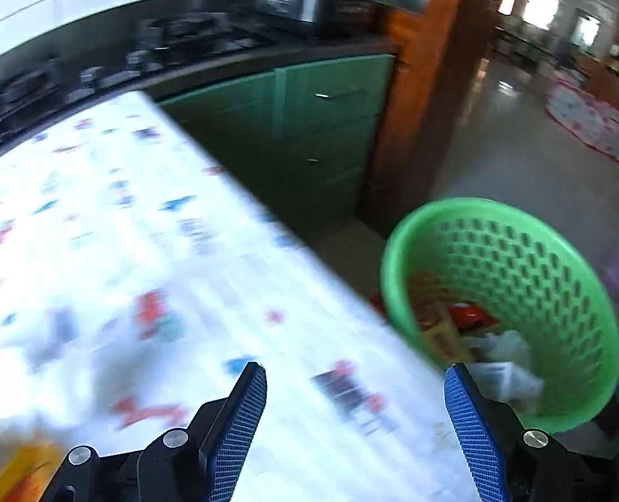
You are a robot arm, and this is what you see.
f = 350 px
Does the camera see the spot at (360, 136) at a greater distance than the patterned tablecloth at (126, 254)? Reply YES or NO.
YES
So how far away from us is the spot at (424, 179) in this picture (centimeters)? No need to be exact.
129
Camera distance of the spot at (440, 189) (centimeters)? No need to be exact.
169
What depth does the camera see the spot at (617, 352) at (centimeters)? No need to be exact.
24
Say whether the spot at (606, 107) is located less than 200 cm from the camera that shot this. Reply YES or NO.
NO
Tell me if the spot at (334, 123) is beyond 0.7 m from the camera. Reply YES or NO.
YES
